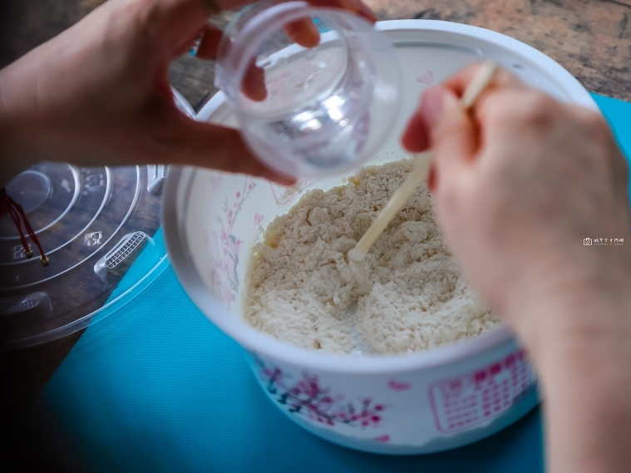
For this image, is the camera closer to the surface at x=223, y=145 or not, when compared with the bowl rim at pixel x=337, y=359? Reply YES or NO.
=> NO.
What depth would a depth sensor at the camera report for the surface at x=419, y=32? Reply in plain English.
=> The camera's distance to the surface at x=419, y=32 comes out to 50.8 centimeters.
Tell me the distance from the camera to the surface at x=581, y=191. Reply in plain English.
=> From the lens, the surface at x=581, y=191 is about 35.5 centimeters away.
what is distance of the surface at x=549, y=336 to the camera
Reply in plain English.
=> In this image, the depth of the surface at x=549, y=336 is roughly 34.7 centimeters.
I need the actual distance from the surface at x=223, y=145 to the bowl rim at pixel x=337, y=359, not the on-screen one. Reply in plain English.
=> Going straight from the surface at x=223, y=145 to the bowl rim at pixel x=337, y=359 covers 14.3 centimeters.
